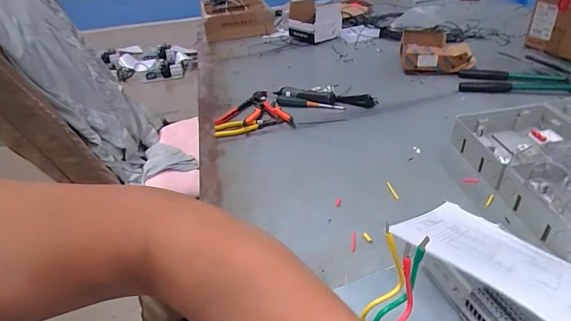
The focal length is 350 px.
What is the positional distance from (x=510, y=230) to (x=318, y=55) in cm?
88.0

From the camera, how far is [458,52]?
1.02m

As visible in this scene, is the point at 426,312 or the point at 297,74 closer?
the point at 426,312

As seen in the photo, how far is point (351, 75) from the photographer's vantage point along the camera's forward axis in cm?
109.7

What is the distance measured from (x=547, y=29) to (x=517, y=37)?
211 mm

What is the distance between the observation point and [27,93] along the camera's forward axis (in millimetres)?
714

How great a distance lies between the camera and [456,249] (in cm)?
39.6

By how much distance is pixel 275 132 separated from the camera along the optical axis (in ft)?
2.71

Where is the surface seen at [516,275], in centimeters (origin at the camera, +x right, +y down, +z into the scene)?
(25.8, 12.7, 36.5)

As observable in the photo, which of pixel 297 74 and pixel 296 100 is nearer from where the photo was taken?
pixel 296 100

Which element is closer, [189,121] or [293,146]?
[293,146]

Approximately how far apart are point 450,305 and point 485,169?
31.0 cm

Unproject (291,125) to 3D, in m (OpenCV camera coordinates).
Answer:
(0.018, -0.083, 0.846)

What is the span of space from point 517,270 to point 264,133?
0.58 metres

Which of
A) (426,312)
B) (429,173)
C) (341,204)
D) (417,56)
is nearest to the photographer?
(426,312)

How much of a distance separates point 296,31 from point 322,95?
21.15 inches

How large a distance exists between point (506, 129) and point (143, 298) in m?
1.00

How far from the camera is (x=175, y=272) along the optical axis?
231 mm

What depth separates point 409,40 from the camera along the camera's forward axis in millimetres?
1136

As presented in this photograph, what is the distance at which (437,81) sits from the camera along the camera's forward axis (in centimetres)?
97.6

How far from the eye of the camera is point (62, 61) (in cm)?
88.8

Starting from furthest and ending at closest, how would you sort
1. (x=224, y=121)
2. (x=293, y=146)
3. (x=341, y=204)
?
(x=224, y=121) > (x=293, y=146) > (x=341, y=204)

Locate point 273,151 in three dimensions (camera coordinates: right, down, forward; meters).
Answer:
(-0.023, -0.019, 0.764)
